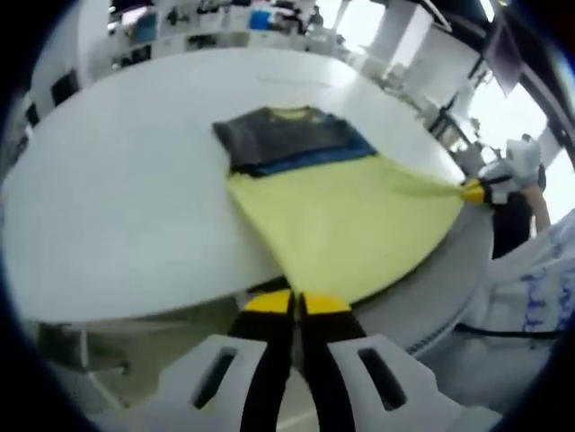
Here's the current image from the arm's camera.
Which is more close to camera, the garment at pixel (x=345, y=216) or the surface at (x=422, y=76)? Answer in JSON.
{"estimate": "garment at pixel (x=345, y=216)"}

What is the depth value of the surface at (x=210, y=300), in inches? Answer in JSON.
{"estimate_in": 7.5}

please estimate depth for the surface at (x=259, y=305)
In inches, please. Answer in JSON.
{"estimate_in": 3.7}

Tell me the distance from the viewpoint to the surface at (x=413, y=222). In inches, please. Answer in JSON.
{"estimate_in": 9.6}

